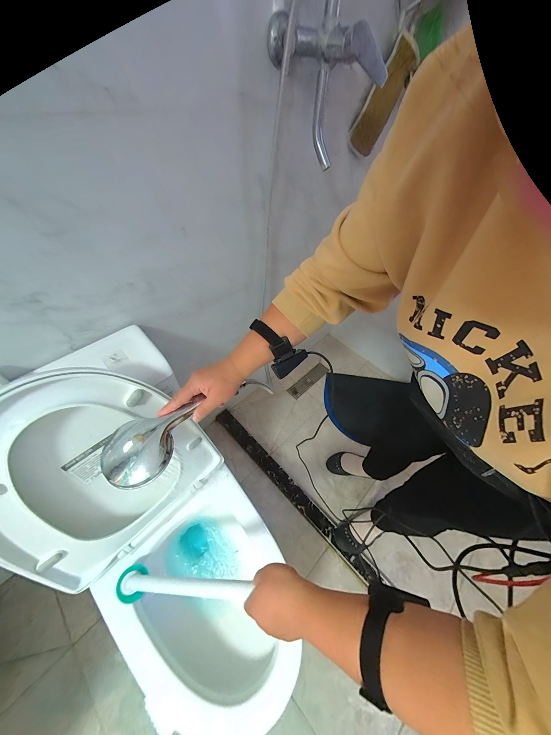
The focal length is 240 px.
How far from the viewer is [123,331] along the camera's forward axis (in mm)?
551

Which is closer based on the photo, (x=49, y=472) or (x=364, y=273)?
(x=364, y=273)

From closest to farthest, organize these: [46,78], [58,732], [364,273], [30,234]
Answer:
[46,78] < [364,273] < [30,234] < [58,732]

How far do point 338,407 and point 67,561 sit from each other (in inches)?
44.30

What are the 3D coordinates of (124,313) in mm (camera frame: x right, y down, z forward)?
(-346, -125, 556)

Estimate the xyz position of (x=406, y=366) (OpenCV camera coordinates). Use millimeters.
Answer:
(733, -3, 1358)

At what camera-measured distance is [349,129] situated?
698 millimetres

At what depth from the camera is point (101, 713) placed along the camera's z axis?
0.666 meters

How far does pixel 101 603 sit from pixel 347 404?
1141 millimetres

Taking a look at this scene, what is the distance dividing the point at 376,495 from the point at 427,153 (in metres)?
1.113

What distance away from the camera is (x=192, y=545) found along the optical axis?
707mm

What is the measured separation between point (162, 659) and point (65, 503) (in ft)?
1.220

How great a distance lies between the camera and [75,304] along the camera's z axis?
479 mm

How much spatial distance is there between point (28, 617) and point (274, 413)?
105.8 centimetres

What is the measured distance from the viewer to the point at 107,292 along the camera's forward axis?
0.504 metres

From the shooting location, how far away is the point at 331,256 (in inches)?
13.36

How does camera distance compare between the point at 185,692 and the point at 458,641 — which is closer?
the point at 458,641

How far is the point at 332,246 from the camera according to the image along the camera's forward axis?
13.20 inches

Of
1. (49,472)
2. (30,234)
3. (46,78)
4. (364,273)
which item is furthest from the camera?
(49,472)

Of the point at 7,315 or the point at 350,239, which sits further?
the point at 7,315

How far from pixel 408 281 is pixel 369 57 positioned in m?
0.518

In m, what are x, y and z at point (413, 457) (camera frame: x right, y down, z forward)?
(0.574, 0.375, 1.003)

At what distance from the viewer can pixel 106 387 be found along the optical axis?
0.413 meters
